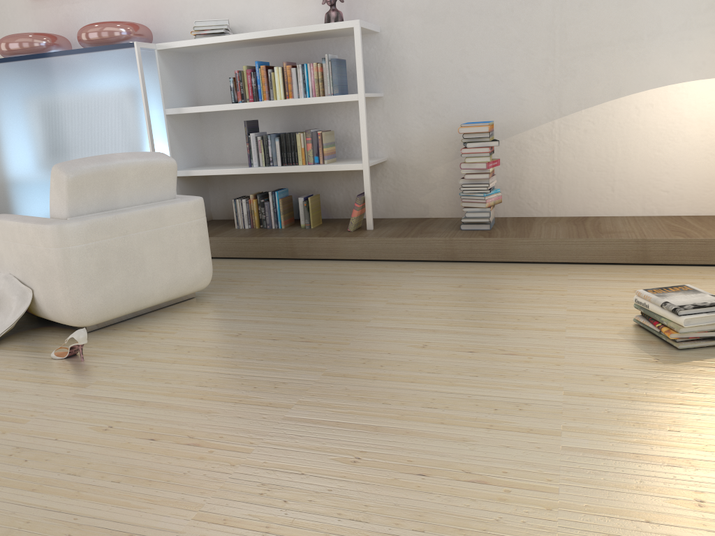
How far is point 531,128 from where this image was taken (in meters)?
4.29

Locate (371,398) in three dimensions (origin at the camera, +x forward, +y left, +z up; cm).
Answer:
(220, -5, -46)

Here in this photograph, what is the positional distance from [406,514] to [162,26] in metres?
4.60

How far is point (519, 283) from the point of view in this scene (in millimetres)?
3432

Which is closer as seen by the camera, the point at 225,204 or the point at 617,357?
the point at 617,357

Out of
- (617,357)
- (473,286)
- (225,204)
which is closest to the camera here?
(617,357)

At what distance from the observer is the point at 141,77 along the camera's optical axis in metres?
4.40

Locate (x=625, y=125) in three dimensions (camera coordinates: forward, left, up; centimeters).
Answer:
(409, -177, 94)

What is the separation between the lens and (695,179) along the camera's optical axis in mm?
4047

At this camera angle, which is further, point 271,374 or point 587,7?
point 587,7

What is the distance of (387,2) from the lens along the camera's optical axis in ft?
14.4

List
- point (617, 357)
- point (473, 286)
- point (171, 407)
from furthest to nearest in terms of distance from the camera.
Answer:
point (473, 286)
point (617, 357)
point (171, 407)

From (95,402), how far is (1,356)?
0.86 meters

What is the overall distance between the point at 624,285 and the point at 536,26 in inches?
74.9

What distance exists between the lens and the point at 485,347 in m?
2.58

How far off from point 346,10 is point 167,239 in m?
2.29

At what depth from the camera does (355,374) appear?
2.41 metres

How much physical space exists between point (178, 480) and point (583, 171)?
346 centimetres

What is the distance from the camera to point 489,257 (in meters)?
3.89

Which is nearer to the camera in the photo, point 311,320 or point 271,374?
point 271,374

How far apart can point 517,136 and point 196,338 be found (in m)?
2.66

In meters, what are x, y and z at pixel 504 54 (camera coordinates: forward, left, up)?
(4.22, -1.00, 1.45)

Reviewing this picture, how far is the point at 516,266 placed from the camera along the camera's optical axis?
149 inches
